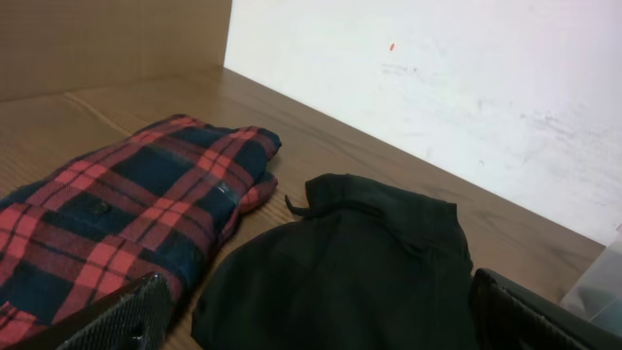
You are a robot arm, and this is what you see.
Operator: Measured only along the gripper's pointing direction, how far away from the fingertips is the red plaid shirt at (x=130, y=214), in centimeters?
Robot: 13.0cm
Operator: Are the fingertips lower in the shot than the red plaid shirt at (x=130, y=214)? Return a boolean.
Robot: true
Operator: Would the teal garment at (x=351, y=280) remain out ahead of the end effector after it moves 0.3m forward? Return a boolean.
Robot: false
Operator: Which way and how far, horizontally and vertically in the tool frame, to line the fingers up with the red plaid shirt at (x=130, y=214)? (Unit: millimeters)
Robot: left by 138mm, then down by 59mm
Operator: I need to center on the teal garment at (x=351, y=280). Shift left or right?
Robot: right
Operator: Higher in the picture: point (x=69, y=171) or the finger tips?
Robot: point (x=69, y=171)
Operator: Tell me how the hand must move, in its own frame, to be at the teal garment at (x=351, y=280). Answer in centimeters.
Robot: right by 3.1cm, then down by 11.3cm, then forward by 11.8cm
